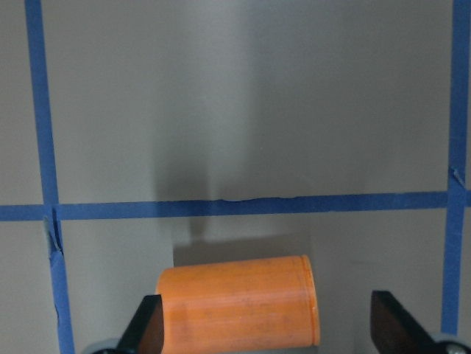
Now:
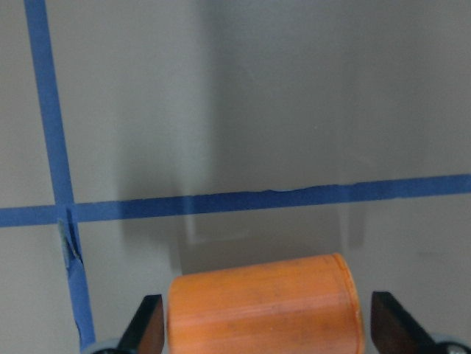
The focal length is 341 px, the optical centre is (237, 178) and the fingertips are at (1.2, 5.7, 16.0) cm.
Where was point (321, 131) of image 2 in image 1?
[266, 152]
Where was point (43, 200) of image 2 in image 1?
[33, 200]
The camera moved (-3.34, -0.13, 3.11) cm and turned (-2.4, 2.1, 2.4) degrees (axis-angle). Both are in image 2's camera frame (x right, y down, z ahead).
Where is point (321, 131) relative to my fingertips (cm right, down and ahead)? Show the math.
In image 1: (266, 152)
Lens distortion: small
Without the rotation = (266, 152) rotated by (2.4, -2.1, -2.4) degrees = (252, 137)
Disparity in x = 252 - 321 = -69 px
Pixels from centre = 252 - 237 = 15 px
Depth = (focal length × move right - pixels from centre × move ahead) / disparity = (341 × (-3.34) - 15 × 3.11) / (-69) = (-1138.94 - 46.65) / (-69) = -1185.59 / (-69) = 17.2 cm
Right of the camera = (x - centre x) × depth / focal length = (321 - 237) × 17.2 / 341 = 4.2 cm
Down from the camera = (y - centre y) × depth / focal length = (131 - 178) × 17.2 / 341 = -2.4 cm
Offset = (right, down, depth) - fingertips = (4.2, -2.4, 17.2) - (1.2, 5.7, 16.0) = (3.0, -8.1, 1.2) cm
Between the fingers? no
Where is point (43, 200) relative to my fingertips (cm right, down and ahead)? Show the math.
In image 1: (33, 200)
Lens distortion: small
Without the rotation = (33, 200) rotated by (2.4, -2.1, -2.4) degrees = (17, 195)
Disparity in x = 17 - 43 = -26 px
Pixels from centre = 17 - 237 = -220 px
Depth = (focal length × move right - pixels from centre × move ahead) / disparity = (341 × (-3.34) - (-220) × 3.11) / (-26) = (-1138.94 - (-684.2)) / (-26) = -454.74 / (-26) = 17.5 cm
Right of the camera = (x - centre x) × depth / focal length = (43 - 237) × 17.5 / 341 = -10.0 cm
Down from the camera = (y - centre y) × depth / focal length = (200 - 178) × 17.5 / 341 = 1.1 cm
Offset = (right, down, depth) - fingertips = (-10.0, 1.1, 17.5) - (1.2, 5.7, 16.0) = (-11.2, -4.6, 1.5) cm
Between the fingers? no
